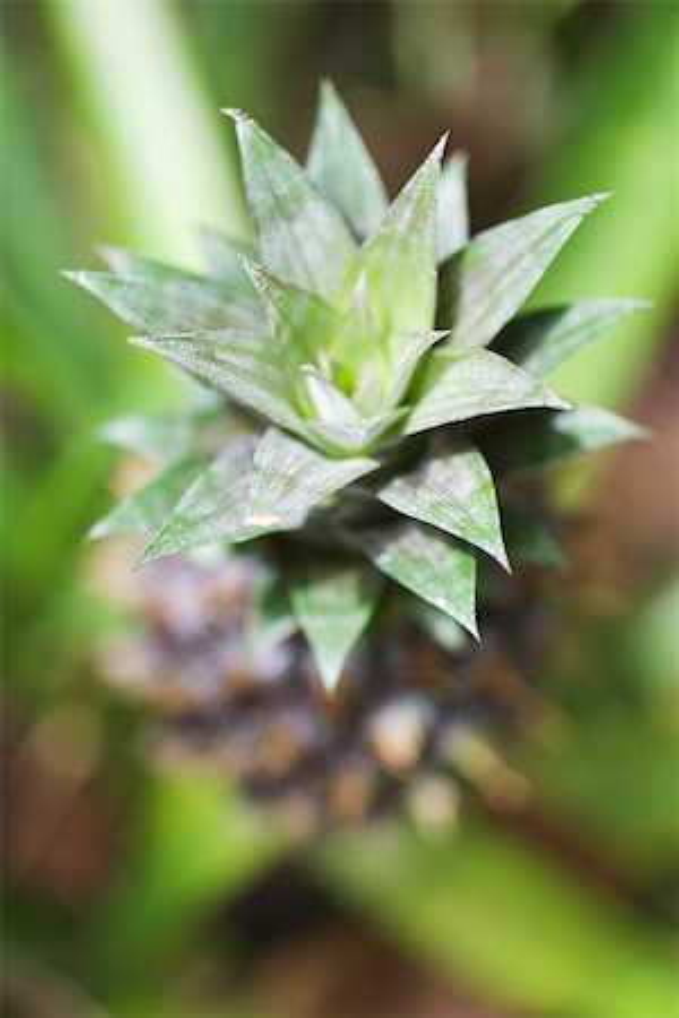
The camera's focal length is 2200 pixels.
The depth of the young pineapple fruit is 30.6cm.
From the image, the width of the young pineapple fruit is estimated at 7.8cm.
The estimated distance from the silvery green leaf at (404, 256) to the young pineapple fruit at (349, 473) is 3.2cm.
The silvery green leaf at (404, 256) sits 31.0cm from the camera.
